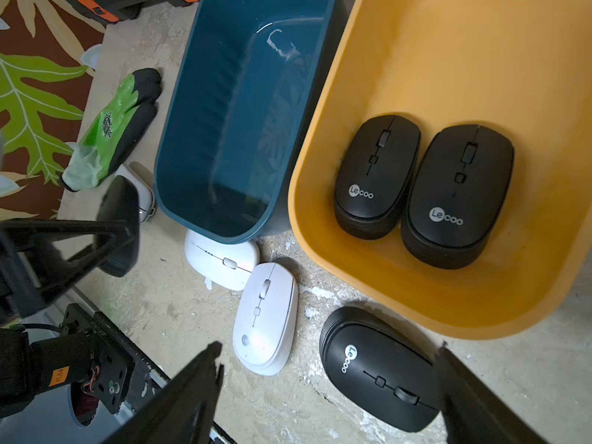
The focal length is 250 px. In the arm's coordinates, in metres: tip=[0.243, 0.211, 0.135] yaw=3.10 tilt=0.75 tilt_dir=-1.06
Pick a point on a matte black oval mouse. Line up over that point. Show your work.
Matte black oval mouse: pixel (376, 367)
Where the gripper would land: (390, 308)
Gap right in the image: about -0.006 m
Gap up in the image: about -0.035 m
Image right, in the arm's axes = (cos(yaw), sin(yaw)) = (cos(3.10), sin(3.10)) = (-0.999, 0.042)
Image up, in the arm's axes = (-sin(yaw), cos(yaw)) = (-0.042, -0.999)
Move = gap right * image right + gap up * image up = -0.006 * (-0.999, 0.042) + (-0.035) * (-0.042, -0.999) = (0.007, 0.035) m
New position = tip + move = (0.243, 0.211) + (0.007, 0.035) = (0.250, 0.246) m
Length of the move = sqrt(0.007^2 + 0.035^2) = 0.036 m
Already lined up (within 0.02 m)? 0.036 >= 0.02, so no
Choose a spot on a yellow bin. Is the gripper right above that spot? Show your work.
Yellow bin: pixel (554, 71)
Where the gripper would land: (390, 308)
Gap right in the image: about 0.120 m
Gap up in the image: about 0.158 m
Image right, in the arm's axes = (cos(yaw), sin(yaw)) = (cos(3.10), sin(3.10)) = (-0.999, 0.042)
Image up, in the arm's axes = (-sin(yaw), cos(yaw)) = (-0.042, -0.999)
Move = gap right * image right + gap up * image up = 0.120 * (-0.999, 0.042) + 0.158 * (-0.042, -0.999) = (-0.127, -0.153) m
New position = tip + move = (0.243, 0.211) + (-0.127, -0.153) = (0.116, 0.058) m
Length of the move = sqrt((-0.127)^2 + (-0.153)^2) = 0.199 m
Lined up (within 0.02 m)? 0.199 >= 0.02, so no
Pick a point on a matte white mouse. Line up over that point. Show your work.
Matte white mouse: pixel (263, 333)
Where the gripper would land: (390, 308)
Gap right in the image: about -0.107 m
Gap up in the image: about -0.024 m
Image right, in the arm's axes = (cos(yaw), sin(yaw)) = (cos(3.10), sin(3.10)) = (-0.999, 0.042)
Image up, in the arm's axes = (-sin(yaw), cos(yaw)) = (-0.042, -0.999)
Move = gap right * image right + gap up * image up = -0.107 * (-0.999, 0.042) + (-0.024) * (-0.042, -0.999) = (0.108, 0.019) m
New position = tip + move = (0.243, 0.211) + (0.108, 0.019) = (0.351, 0.230) m
Length of the move = sqrt(0.108^2 + 0.019^2) = 0.110 m
Already lined up (within 0.02 m)? 0.110 >= 0.02, so no
